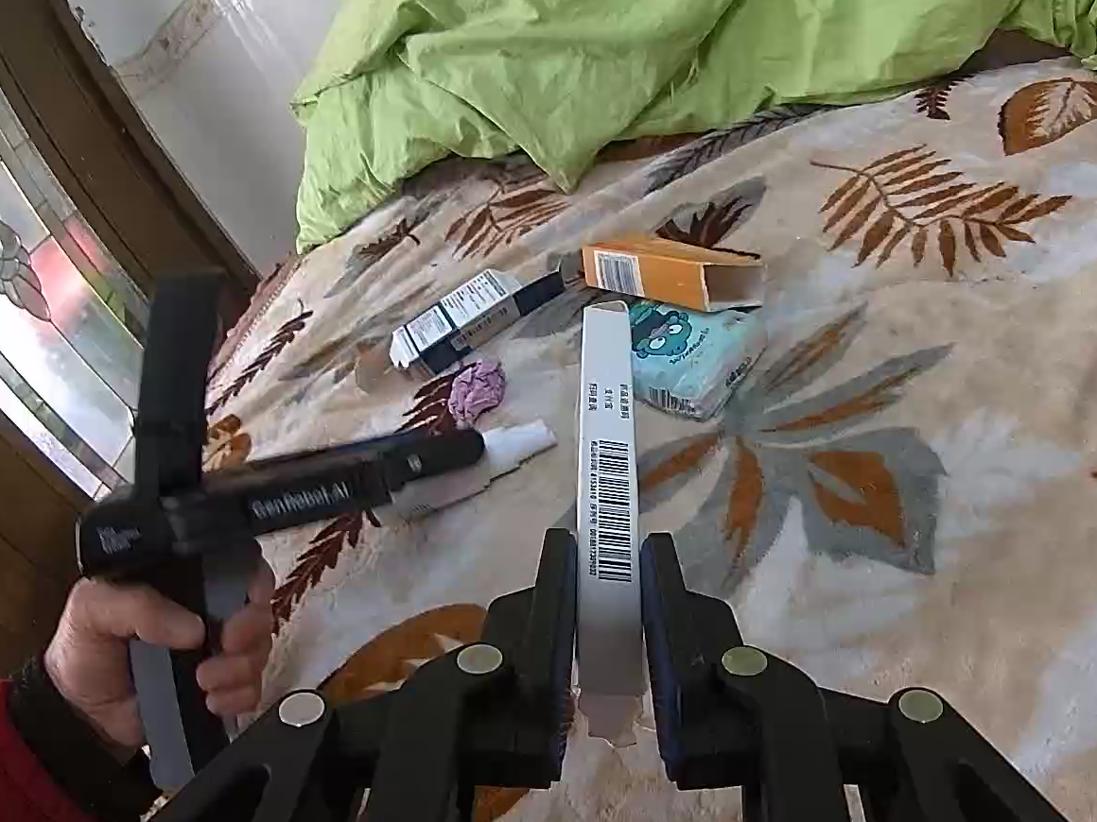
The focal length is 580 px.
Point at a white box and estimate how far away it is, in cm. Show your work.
Location: (608, 459)
Endpoints: (575, 523), (639, 521)
Size in pixels = √((639 - 575)² + (523 - 521)²) = 64 px
True size ≈ 1.3 cm
Distance from the camera = focal length · true size / size in pixels = 580 · 1.3 / 64 = 11.8 cm
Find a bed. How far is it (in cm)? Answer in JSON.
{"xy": [1035, 402], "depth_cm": 18.0}
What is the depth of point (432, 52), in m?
0.465
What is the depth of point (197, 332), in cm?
16.9
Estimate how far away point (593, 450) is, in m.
0.132
